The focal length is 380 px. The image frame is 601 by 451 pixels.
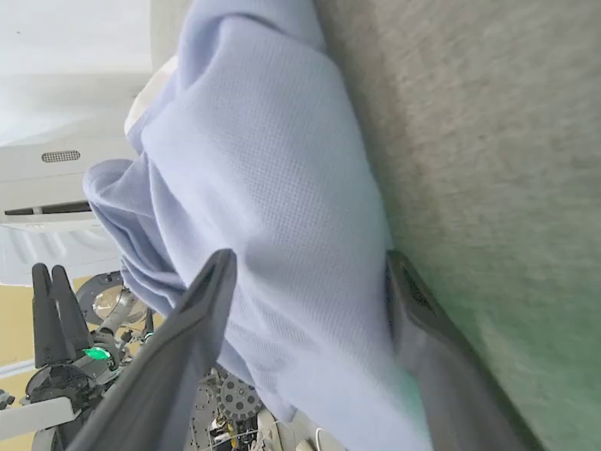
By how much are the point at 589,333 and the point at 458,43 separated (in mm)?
65

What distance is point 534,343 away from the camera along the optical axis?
8.2cm

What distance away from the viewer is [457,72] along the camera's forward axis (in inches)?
3.17

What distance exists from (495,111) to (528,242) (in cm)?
2.8

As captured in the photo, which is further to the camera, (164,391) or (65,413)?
(65,413)

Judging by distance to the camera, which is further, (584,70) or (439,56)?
(439,56)

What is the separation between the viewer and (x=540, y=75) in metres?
0.066

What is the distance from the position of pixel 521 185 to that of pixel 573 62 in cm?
2.4

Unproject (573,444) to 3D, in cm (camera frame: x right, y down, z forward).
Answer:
(6.0, 4.8, 8.0)

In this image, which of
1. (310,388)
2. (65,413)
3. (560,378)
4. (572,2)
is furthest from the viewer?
(65,413)

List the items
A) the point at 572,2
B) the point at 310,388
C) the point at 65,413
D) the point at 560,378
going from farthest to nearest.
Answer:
the point at 65,413 > the point at 310,388 > the point at 560,378 > the point at 572,2

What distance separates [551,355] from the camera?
0.079m

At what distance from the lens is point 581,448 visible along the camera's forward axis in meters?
0.079

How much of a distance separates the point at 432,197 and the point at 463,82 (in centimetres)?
2.9

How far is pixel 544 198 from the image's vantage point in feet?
0.232

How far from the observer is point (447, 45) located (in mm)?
81

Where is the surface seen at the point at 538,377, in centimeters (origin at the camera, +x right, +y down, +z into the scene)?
(5.4, 3.5, 8.3)

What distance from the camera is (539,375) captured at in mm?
83

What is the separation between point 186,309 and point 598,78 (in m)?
0.089

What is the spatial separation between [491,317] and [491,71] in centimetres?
5.7

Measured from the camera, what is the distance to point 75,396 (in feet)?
0.956

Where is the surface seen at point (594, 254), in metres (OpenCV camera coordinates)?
(0.053, 0.005, 0.066)

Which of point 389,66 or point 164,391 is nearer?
point 164,391
